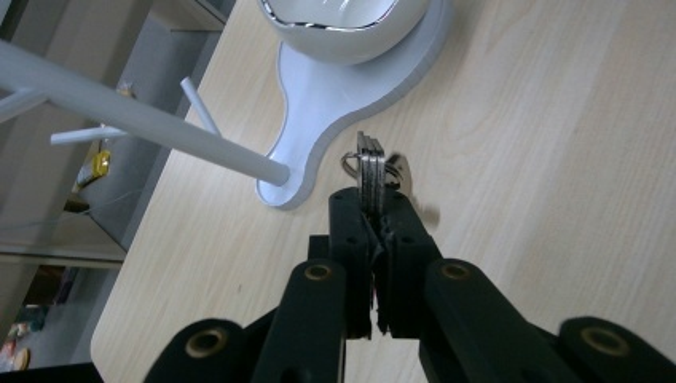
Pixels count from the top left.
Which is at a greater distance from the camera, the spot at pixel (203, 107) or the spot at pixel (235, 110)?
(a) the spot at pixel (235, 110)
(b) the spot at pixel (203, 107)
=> (a)
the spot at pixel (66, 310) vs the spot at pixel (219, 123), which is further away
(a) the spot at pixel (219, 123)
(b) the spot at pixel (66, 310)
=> (b)
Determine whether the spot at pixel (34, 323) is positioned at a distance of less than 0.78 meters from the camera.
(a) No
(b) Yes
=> (a)
